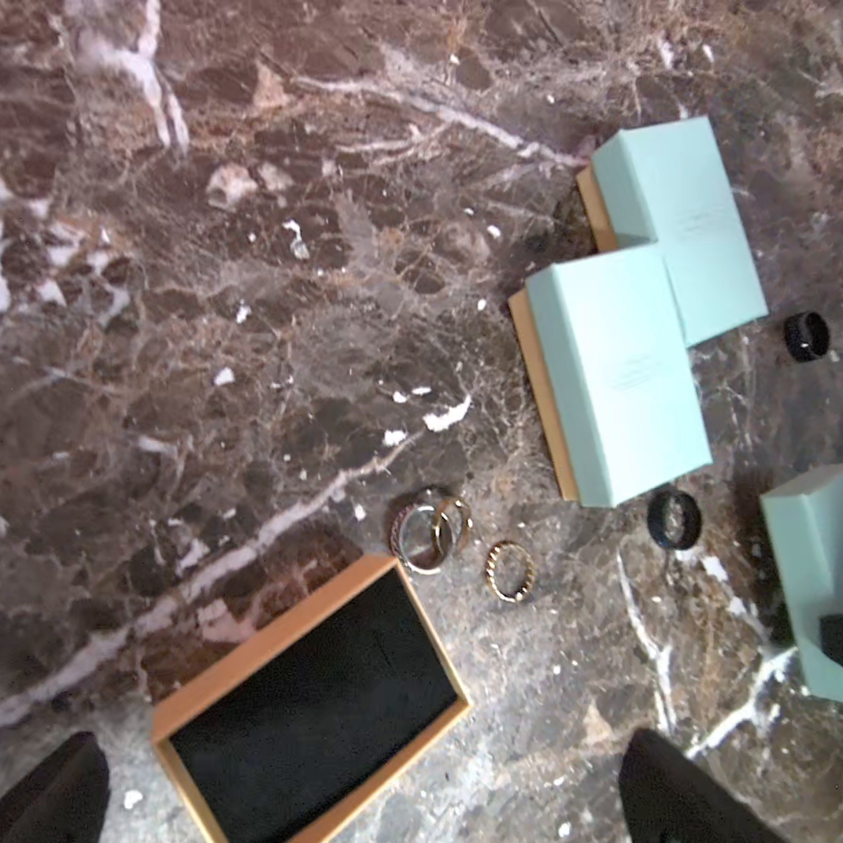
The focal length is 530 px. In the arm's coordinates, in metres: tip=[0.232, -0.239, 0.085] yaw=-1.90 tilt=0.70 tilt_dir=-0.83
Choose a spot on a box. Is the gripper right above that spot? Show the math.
Box: pixel (306, 719)
Spot straight below the gripper: (287, 683)
Offset right in the image ~ 0.005 m
Offset up in the image ~ -0.010 m
Image right, in the arm's axes = (cos(yaw), sin(yaw)) = (cos(-1.90), sin(-1.90)) = (-0.323, -0.946)
Image up, in the arm's axes = (-sin(yaw), cos(yaw)) = (0.946, -0.323)
Move = offset right * image right + offset up * image up = 0.005 * (-0.323, -0.946) + (-0.010) * (0.946, -0.323) = (-0.011, -0.001) m
Goal = tip + move = (0.232, -0.239) + (-0.011, -0.001) = (0.221, -0.240) m
Distance to move = sqrt((-0.011)**2 + (-0.001)**2) = 0.011 m
Lined up (within 0.02 m)? 0.011 < 0.02, so yes
